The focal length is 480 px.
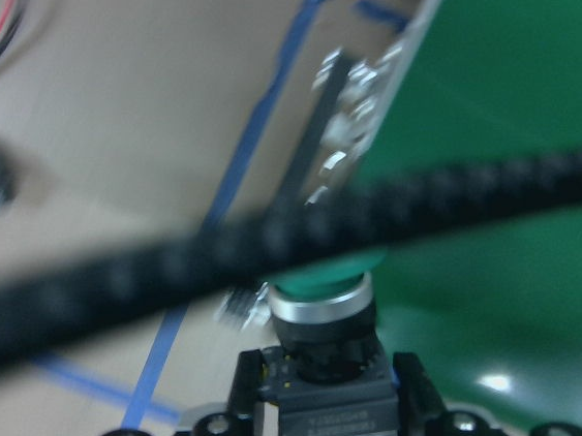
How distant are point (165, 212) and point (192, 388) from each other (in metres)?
0.10

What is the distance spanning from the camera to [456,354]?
0.671 ft

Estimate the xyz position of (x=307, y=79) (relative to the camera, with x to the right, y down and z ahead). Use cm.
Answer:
(0.9, -7.5, 25.6)

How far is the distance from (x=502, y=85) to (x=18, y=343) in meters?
0.18

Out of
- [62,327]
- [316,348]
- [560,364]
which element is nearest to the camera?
[62,327]

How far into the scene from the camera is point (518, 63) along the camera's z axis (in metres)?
0.18

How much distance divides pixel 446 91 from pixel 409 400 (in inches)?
4.65

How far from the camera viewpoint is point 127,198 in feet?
0.86

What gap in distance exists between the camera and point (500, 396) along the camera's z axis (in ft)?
0.68

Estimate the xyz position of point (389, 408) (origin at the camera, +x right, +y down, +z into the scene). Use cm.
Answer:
(2.5, 4.9, 12.5)

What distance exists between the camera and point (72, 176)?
0.26 metres

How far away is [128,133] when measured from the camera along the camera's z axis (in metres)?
0.26

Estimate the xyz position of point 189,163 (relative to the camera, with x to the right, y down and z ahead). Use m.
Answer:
(-0.055, -0.030, 0.261)

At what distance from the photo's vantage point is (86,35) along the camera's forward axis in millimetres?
251

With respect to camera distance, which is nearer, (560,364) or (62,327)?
(62,327)

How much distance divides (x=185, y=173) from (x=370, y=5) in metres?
0.13

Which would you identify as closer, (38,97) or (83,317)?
(83,317)

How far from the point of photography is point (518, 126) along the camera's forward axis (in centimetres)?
18.6

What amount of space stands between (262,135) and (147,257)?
0.16m

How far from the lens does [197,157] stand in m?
0.26

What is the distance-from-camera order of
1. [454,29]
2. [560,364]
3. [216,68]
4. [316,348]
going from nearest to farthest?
1. [316,348]
2. [454,29]
3. [560,364]
4. [216,68]

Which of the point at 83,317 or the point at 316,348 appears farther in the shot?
the point at 316,348
